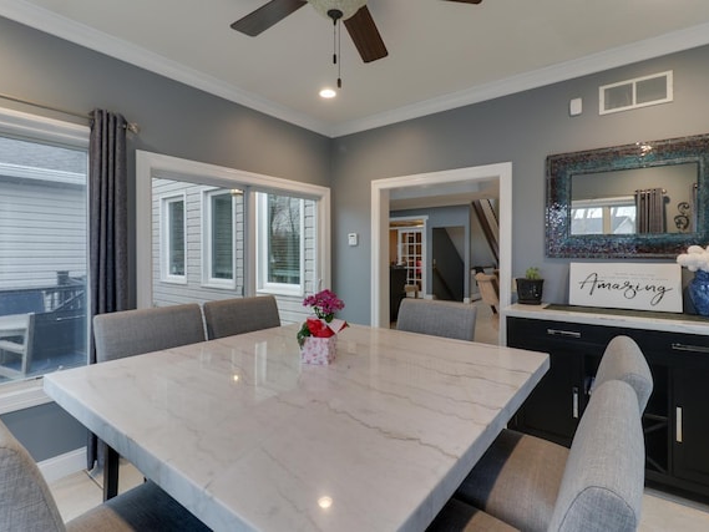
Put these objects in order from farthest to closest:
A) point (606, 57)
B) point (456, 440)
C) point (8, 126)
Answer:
point (606, 57) → point (8, 126) → point (456, 440)

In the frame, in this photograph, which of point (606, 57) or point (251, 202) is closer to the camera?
point (606, 57)

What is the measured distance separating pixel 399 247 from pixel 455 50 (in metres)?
8.21

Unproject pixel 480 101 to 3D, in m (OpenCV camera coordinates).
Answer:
(1.06, -1.38, 3.13)

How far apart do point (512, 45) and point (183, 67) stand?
7.62ft

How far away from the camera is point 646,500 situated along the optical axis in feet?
6.89

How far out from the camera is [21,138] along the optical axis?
89.5 inches

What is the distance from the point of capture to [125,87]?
8.49 ft

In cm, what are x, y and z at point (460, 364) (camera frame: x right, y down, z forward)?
(43, 40, 152)

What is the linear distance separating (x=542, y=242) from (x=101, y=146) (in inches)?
123

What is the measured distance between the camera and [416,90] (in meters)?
3.15

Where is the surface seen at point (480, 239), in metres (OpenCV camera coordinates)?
(3.37, -0.70, 9.97)

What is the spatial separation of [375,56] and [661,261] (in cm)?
223

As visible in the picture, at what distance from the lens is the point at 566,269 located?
277 centimetres

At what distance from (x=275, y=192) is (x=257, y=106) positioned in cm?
77

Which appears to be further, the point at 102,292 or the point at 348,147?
the point at 348,147

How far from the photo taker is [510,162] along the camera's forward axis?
301 centimetres

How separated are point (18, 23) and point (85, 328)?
5.91ft

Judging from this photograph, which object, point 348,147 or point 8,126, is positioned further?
point 348,147

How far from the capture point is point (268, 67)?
9.21 ft

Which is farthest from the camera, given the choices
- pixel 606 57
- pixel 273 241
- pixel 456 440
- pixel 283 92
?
pixel 273 241

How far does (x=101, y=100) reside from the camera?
247 cm

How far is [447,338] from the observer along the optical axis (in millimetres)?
2099
